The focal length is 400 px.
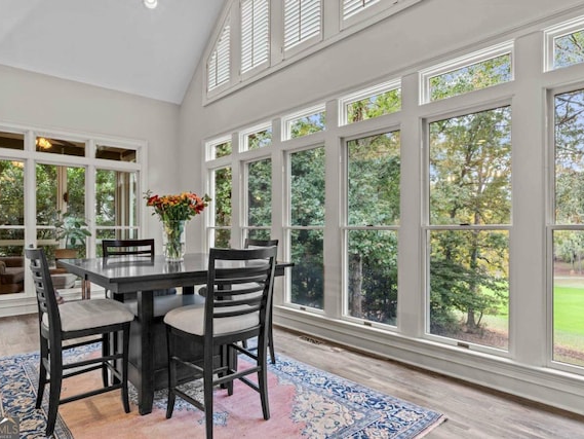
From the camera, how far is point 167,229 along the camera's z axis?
312cm

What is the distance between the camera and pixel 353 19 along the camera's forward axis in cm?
384

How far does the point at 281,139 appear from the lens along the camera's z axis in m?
4.71

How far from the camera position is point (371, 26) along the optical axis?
145 inches

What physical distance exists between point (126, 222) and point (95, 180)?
79cm

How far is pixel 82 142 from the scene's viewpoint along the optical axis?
18.8ft

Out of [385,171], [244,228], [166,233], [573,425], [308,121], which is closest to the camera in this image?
[573,425]

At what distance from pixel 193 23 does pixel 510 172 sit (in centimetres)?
487

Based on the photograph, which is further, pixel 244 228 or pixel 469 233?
pixel 244 228

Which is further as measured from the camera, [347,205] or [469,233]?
[347,205]

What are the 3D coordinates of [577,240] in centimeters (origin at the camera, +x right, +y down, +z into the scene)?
(186, 13, 263)

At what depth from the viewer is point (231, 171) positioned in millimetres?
5585

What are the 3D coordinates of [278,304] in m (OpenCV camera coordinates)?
(-0.16, 1.02, 4.74)

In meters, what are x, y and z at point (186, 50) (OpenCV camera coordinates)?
(-1.64, -2.60, 6.07)

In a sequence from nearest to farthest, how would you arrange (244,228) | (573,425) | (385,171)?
1. (573,425)
2. (385,171)
3. (244,228)

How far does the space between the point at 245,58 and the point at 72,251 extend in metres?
3.62

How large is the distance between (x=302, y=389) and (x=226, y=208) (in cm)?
341

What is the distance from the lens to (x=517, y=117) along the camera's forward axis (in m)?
2.81

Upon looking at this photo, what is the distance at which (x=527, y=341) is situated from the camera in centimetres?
274

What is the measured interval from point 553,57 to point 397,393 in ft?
8.28

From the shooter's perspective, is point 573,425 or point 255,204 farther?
point 255,204

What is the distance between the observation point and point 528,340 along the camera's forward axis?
274 cm

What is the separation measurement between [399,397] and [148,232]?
15.8 ft
